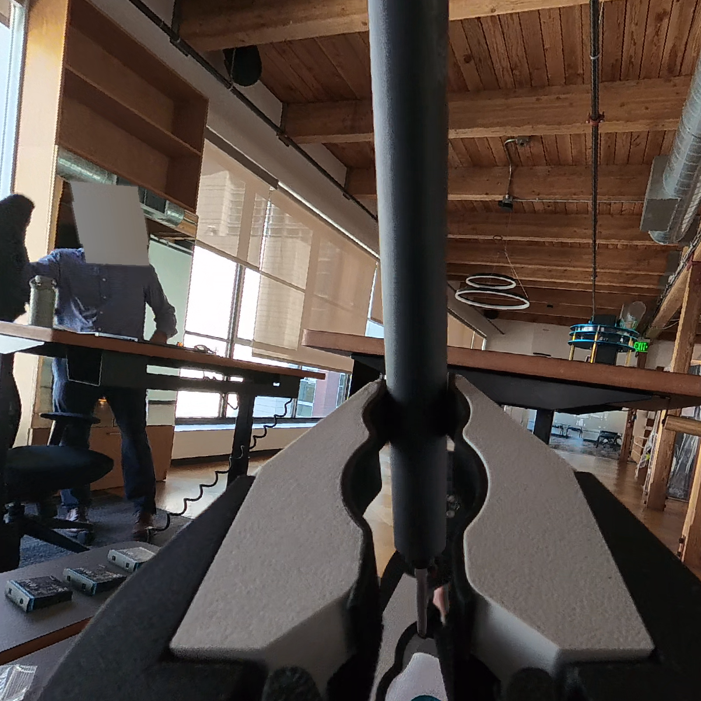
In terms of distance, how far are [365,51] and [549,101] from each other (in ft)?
4.776

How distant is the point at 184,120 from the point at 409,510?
4.326 m

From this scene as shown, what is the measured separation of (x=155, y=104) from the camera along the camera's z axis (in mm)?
3880

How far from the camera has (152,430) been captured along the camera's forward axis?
11.698 ft

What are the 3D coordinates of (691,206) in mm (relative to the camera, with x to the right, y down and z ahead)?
(2742, -1127, 3574)

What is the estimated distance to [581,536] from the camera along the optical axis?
71 mm

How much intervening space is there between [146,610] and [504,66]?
4431 millimetres

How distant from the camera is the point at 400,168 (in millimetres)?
109

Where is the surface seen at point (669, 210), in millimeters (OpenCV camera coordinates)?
(2647, -1128, 3716)

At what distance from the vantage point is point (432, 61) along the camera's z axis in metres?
0.104

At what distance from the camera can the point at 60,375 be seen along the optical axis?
2485 millimetres

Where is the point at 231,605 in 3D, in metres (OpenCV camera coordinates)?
(-0.017, 0.038, 0.068)

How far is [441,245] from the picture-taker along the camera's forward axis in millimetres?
116

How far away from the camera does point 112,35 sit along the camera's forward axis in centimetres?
340.0

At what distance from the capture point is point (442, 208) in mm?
114

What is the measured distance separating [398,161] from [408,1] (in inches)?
1.05
